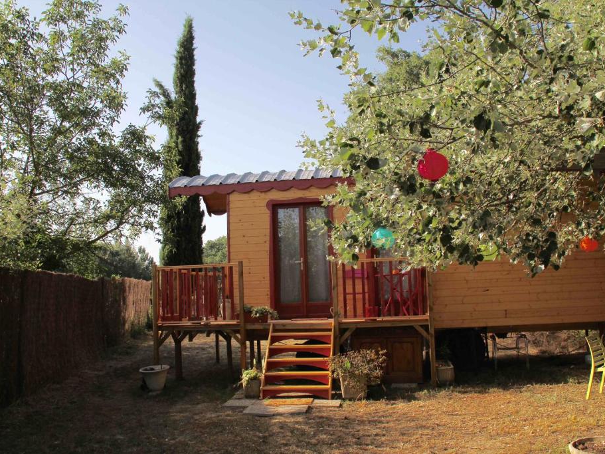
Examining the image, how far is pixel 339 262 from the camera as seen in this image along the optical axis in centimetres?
484

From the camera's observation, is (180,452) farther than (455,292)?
No

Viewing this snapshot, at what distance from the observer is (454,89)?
355 cm

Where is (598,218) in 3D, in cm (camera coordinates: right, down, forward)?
(323, -9, 595)

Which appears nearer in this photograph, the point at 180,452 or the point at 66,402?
the point at 180,452

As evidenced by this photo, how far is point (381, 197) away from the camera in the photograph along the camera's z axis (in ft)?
13.4

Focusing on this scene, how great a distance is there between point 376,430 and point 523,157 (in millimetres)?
3054

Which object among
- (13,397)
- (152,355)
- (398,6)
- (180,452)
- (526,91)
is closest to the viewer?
(398,6)

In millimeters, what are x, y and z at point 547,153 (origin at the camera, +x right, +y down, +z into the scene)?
(1858, -559, 4138)

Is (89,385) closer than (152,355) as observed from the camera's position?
Yes

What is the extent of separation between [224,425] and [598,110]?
4.69 m

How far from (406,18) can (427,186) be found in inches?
44.8

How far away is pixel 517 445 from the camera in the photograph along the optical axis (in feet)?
15.5

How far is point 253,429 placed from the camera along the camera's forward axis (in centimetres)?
577

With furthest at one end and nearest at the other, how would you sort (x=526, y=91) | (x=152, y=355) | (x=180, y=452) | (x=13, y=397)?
(x=152, y=355) > (x=13, y=397) > (x=180, y=452) > (x=526, y=91)

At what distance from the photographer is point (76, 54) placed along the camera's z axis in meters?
11.1

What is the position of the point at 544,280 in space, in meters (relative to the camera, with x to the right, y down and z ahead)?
(3.56, 0.78, 8.05)

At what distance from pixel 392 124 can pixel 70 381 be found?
7.11 m

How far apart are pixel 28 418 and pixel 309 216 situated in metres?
4.72

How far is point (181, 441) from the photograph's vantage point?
5.49 meters

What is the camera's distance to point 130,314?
14.2 m

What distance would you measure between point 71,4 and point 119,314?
673cm

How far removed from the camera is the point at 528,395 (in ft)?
22.0
